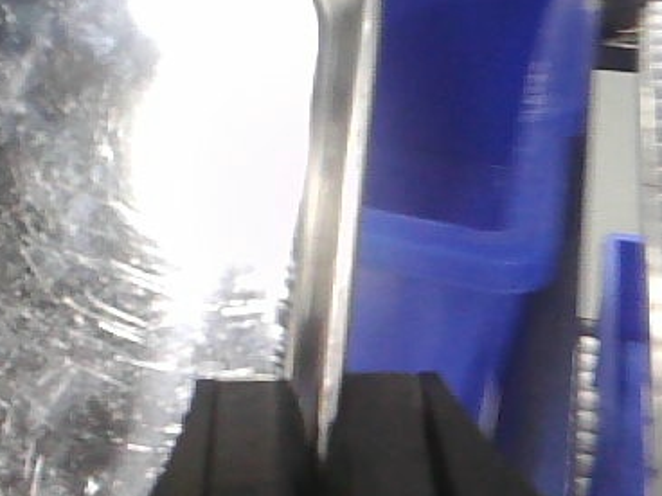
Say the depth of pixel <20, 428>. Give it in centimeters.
17 centimeters
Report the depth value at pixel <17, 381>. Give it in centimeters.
17 centimeters
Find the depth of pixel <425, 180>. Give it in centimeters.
67 centimeters
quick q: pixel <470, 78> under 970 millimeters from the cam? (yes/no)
yes
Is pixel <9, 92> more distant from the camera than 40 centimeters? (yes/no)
no
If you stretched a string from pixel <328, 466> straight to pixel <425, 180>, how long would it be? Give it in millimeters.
579 millimeters
